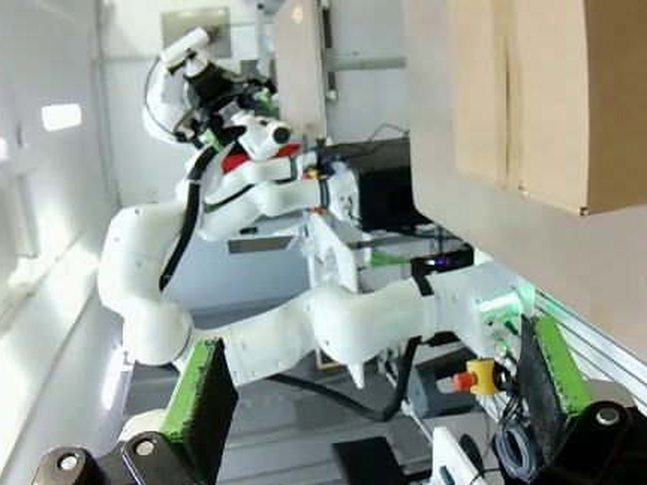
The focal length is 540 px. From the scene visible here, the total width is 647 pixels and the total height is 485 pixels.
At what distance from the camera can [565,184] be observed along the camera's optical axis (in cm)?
42.5

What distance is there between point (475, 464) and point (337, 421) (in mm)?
3104

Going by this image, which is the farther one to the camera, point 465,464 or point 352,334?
point 465,464

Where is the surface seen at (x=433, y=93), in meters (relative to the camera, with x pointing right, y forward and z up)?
(0.192, 0.921, 0.261)

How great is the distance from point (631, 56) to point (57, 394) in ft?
11.365

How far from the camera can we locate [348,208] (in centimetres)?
207.5

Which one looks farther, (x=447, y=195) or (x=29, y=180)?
(x=29, y=180)

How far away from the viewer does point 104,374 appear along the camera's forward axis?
12.659 ft

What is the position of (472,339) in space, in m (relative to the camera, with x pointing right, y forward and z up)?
(0.278, 0.991, -0.183)

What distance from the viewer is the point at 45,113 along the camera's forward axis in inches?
130.98

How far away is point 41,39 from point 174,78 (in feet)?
10.341

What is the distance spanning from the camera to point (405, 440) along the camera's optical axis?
3.739 meters

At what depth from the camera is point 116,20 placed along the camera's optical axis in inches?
176.30

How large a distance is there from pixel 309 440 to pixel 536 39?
12.374 ft

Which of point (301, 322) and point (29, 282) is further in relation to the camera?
point (29, 282)

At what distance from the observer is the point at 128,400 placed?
4.212 m

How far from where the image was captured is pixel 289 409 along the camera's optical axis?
13.799 ft

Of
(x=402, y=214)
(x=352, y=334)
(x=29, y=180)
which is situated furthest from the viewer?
(x=29, y=180)

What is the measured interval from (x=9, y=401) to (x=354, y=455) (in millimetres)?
1833

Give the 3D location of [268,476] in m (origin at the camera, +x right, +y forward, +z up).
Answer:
(-0.376, 3.425, -1.566)

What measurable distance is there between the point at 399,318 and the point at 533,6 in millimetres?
599

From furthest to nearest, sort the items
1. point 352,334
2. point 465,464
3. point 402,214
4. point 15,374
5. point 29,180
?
point 29,180
point 15,374
point 402,214
point 465,464
point 352,334

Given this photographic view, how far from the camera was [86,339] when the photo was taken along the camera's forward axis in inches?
143.98
